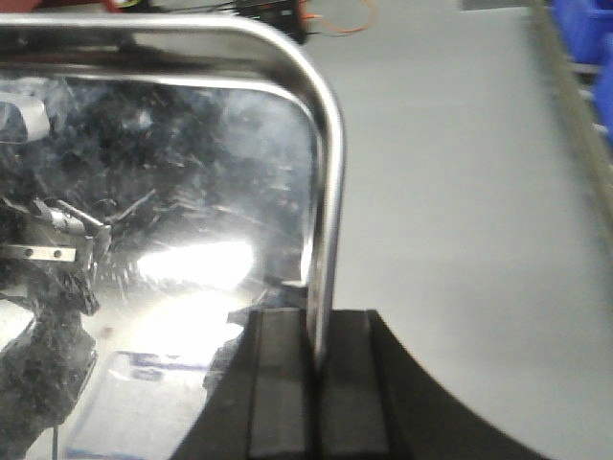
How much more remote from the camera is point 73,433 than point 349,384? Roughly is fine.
About 0.10 m.
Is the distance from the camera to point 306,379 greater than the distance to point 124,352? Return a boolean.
False
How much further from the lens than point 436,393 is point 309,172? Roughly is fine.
About 0.09 m.
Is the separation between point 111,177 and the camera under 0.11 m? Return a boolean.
False
